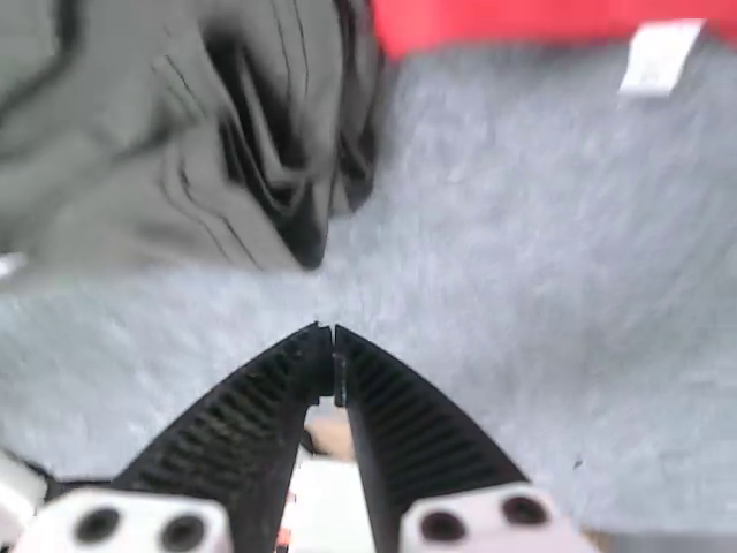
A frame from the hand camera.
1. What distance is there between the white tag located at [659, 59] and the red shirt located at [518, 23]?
~4.0cm.
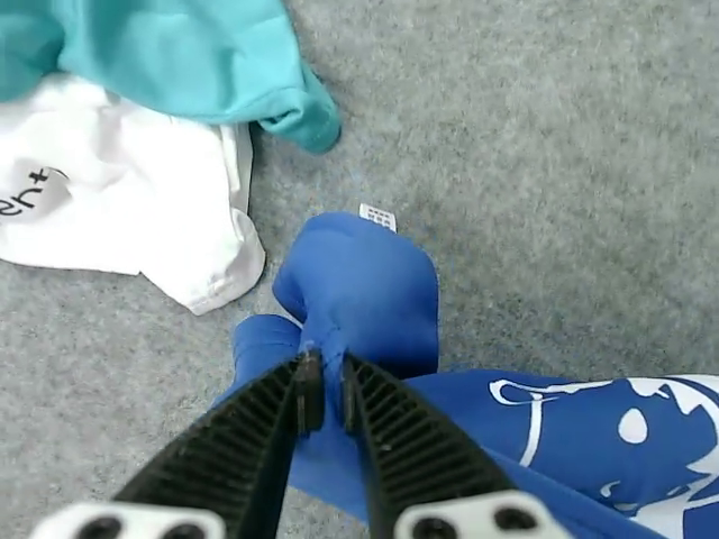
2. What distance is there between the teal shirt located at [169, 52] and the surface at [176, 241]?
~8.2cm.
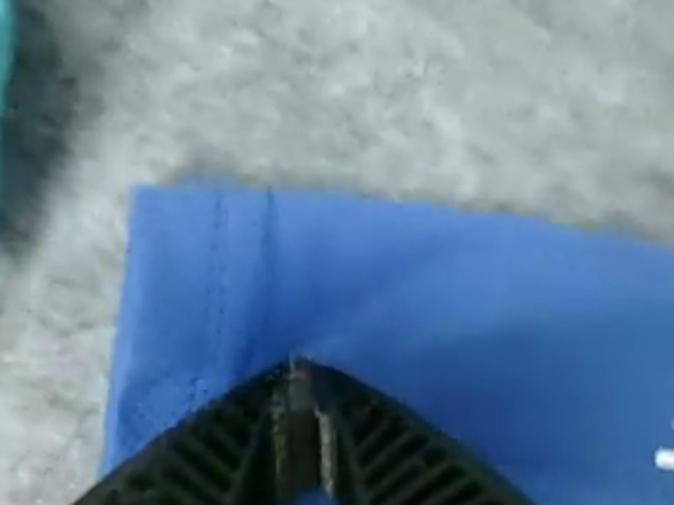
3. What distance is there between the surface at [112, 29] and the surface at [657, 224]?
~7.5cm.
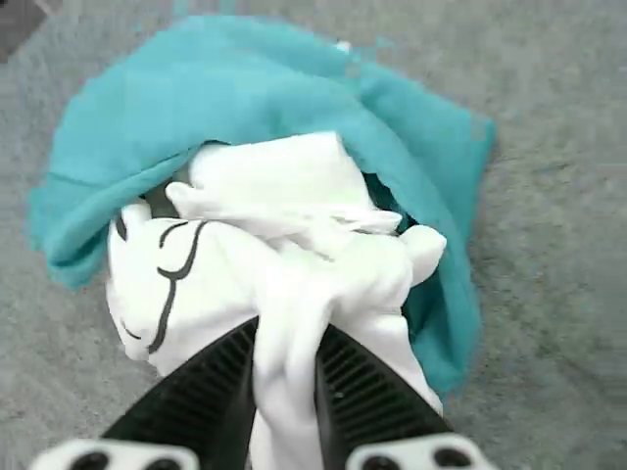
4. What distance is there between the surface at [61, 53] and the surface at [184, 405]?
~23.3cm.
